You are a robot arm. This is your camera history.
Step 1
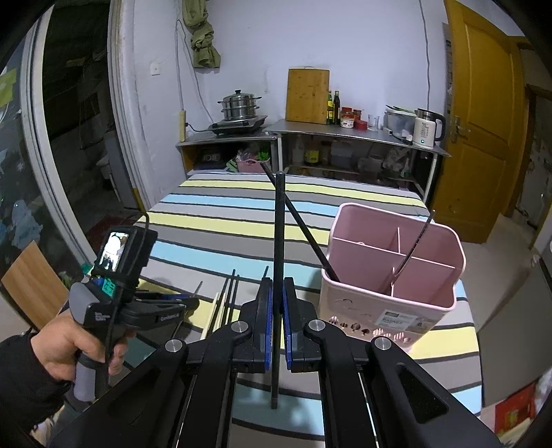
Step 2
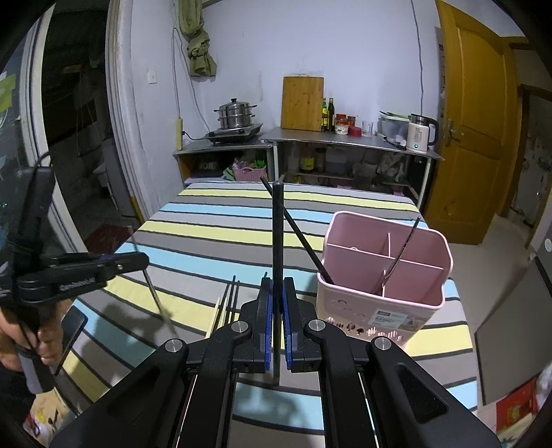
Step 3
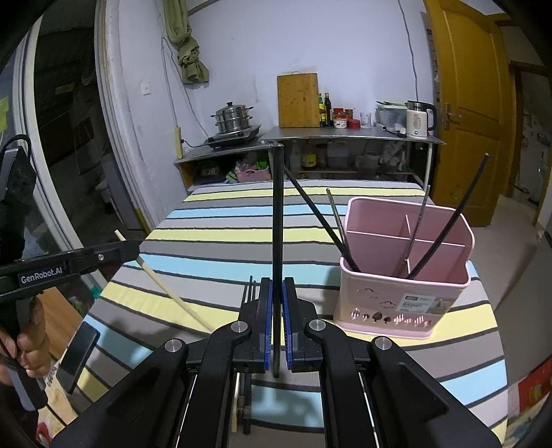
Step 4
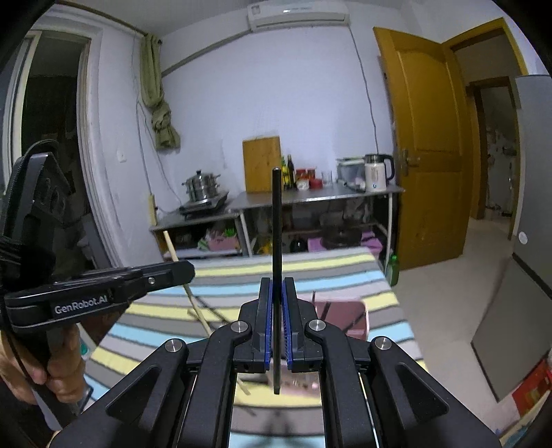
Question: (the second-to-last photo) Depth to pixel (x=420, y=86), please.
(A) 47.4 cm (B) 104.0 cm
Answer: B

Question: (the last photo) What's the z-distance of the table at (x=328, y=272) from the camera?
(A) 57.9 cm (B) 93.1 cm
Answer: A

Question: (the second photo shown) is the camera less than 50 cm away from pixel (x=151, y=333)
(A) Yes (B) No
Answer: A

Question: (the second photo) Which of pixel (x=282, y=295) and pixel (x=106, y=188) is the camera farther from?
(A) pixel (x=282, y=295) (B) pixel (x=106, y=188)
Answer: B

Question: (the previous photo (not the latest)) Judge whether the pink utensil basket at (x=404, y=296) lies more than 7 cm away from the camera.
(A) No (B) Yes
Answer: B

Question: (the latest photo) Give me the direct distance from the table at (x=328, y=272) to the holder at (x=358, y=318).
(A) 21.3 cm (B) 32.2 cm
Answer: B

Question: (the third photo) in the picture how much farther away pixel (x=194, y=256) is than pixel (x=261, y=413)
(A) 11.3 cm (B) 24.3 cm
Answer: B

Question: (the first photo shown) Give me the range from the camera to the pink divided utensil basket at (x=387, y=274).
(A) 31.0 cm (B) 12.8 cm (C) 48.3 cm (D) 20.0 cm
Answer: D

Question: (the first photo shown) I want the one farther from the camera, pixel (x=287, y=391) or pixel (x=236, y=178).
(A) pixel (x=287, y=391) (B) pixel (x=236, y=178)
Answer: B

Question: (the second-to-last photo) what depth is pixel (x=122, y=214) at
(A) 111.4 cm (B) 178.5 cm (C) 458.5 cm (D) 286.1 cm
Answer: B

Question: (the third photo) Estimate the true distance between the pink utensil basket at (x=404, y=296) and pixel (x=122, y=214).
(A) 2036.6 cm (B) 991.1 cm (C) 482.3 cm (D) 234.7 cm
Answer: D

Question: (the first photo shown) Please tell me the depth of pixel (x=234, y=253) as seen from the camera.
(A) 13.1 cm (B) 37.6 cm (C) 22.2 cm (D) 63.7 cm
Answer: B

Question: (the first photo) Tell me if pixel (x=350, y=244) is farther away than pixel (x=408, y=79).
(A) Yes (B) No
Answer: B

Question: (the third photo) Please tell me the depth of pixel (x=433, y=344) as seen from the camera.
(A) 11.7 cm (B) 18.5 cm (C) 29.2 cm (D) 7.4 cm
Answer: B

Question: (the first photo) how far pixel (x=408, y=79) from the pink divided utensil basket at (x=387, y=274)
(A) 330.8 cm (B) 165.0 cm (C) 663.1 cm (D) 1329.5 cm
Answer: B

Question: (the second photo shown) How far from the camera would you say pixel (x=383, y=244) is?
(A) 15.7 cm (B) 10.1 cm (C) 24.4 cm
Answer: C

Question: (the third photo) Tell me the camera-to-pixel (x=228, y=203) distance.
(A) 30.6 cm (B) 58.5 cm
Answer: B

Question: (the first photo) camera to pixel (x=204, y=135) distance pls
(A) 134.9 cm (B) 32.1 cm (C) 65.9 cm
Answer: A

